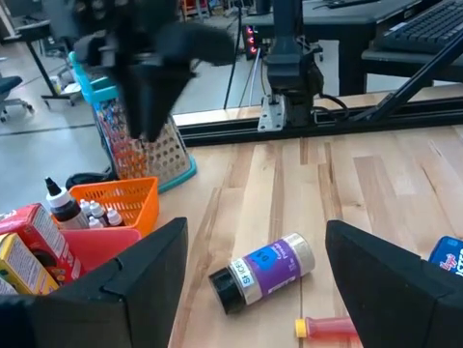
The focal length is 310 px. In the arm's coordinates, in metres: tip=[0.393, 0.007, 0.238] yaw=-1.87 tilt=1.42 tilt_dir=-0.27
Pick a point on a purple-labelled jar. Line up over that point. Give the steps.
Purple-labelled jar: at (262, 271)
Going straight down, the gripper lands: below the image
Gap right in the image ≈ -0.004 m
Gap up in the image ≈ 0.149 m
Image right, in the arm's axes = (cos(yaw), sin(yaw)) = (cos(-1.87), sin(-1.87)) = (-0.295, -0.956)
Image up, in the arm's axes = (-sin(yaw), cos(yaw)) = (0.956, -0.295)
Move = gap right × image right + gap up × image up = -0.004 × (-0.295, -0.956) + 0.149 × (0.956, -0.295) = (0.144, -0.040) m
Target = tip + move = (0.393, 0.007) + (0.144, -0.040) = (0.537, -0.033) m
Length of the move = √(0.144² + (-0.040)²) = 0.149 m
Lined up before the move (within 0.02 m)? 0.149 ≥ 0.02, so no
